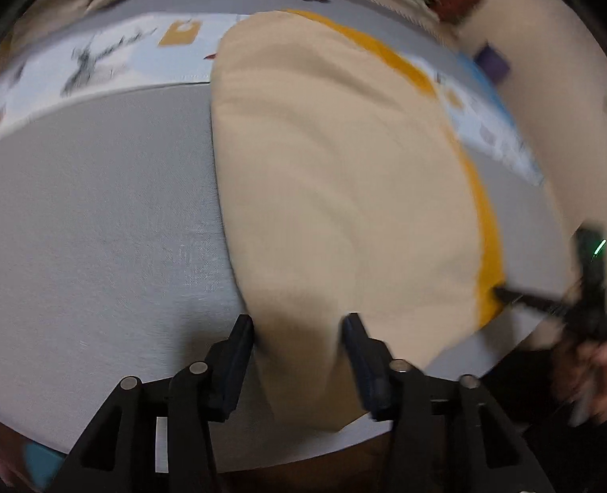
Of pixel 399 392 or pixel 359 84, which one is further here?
pixel 359 84

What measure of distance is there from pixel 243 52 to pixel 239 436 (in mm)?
313

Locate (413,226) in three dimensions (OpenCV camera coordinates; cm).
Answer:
(7.3, -1.4, 15.2)

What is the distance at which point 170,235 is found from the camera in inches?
6.72

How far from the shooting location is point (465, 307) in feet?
0.567

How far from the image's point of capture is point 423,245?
0.151 metres

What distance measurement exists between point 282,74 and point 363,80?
0.068m

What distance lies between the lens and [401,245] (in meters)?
0.144

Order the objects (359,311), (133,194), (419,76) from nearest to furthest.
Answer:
(359,311), (133,194), (419,76)

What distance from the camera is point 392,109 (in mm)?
172

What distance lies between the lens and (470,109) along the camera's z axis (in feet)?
1.638

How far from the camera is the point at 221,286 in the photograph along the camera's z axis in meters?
0.172

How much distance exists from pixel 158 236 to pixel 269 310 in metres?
0.118

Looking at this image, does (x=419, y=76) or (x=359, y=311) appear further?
(x=419, y=76)

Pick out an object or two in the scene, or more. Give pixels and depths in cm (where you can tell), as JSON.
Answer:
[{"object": "printed white-and-blue cloth", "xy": [100, 62]}, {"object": "grey table", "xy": [100, 225], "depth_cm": 15.2}]

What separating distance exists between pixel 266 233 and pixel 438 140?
0.181m

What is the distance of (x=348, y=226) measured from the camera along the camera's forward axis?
0.443 ft

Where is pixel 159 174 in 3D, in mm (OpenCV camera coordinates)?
(-126, -65, 182)
